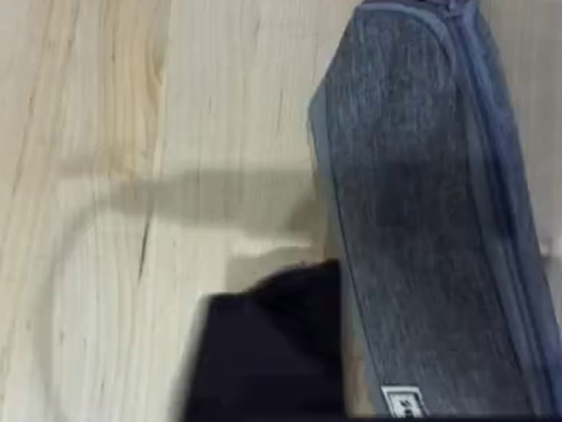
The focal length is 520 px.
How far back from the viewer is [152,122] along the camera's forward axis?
10.86 inches

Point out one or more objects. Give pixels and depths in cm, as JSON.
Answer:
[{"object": "bag", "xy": [431, 229], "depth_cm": 19.2}]

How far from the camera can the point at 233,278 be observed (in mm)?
266

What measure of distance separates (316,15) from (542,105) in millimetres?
130

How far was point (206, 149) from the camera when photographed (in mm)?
273

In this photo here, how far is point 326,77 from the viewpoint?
0.822ft

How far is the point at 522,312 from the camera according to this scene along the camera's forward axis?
0.553 ft

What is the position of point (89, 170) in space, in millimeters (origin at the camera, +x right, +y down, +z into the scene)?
(-95, -20, 274)

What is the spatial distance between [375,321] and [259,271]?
2.77 inches

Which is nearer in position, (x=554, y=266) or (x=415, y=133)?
(x=415, y=133)

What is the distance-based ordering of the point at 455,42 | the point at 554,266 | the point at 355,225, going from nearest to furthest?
the point at 455,42
the point at 355,225
the point at 554,266

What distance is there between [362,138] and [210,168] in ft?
0.28

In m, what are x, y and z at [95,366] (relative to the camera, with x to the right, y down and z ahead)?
(-0.090, 0.077, 0.264)

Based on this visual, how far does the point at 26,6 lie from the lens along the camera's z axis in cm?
28.4

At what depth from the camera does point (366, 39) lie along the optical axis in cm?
22.7

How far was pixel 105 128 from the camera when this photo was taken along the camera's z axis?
27.6 cm

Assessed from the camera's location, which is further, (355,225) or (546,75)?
(546,75)

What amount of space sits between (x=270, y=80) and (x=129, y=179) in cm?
8.8
